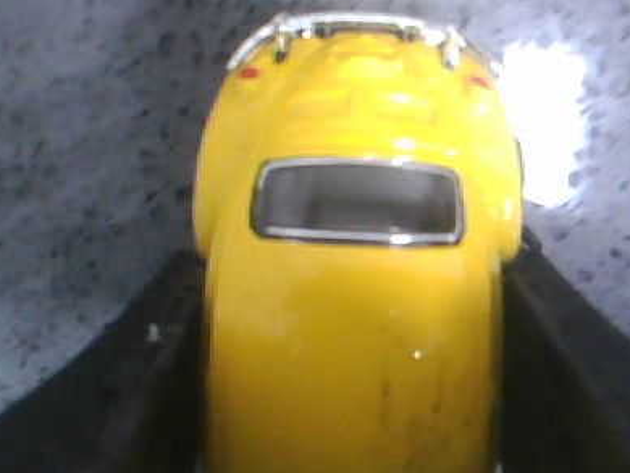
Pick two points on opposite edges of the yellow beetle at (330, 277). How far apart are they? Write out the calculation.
True size ≈ 3.5 cm
Opposite edges: (207, 277), (499, 277)
Size in the image = 499 - 207 = 292 px
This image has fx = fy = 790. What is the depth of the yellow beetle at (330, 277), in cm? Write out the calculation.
Distance = focal length · true size / size in the image = 790 · 3.5 / 292 = 9.5 cm
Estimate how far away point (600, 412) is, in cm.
7.2
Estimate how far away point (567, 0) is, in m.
0.124
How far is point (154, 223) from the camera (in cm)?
12.7
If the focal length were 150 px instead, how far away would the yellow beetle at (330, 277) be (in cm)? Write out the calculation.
Distance = focal length · true size / size in the image = 150 · 3.5 / 292 = 1.8 cm
